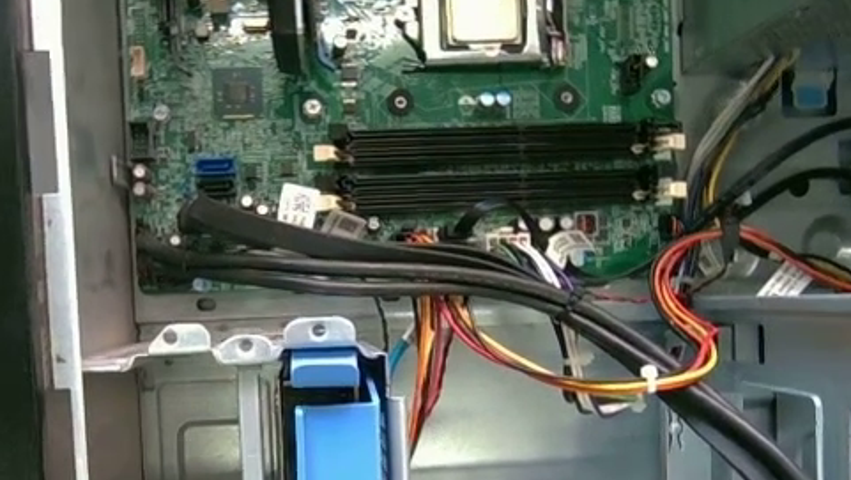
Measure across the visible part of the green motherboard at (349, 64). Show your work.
Real size ≈ 24.5 cm
Endpoints: (126, 70), (671, 57)
Size in the image = sqrt((671 - 126)^2 + (70 - 57)^2) = 545 px
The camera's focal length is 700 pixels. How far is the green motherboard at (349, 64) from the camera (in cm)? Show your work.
Distance = focal length * real size / size in the image = 700 * 24.5 / 545 = 31.5 cm
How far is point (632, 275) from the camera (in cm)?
31.8
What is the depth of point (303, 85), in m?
0.309
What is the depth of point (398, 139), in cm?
30.5
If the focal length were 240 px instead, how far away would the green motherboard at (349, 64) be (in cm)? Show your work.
Distance = focal length * real size / size in the image = 240 * 24.5 / 545 = 10.8 cm
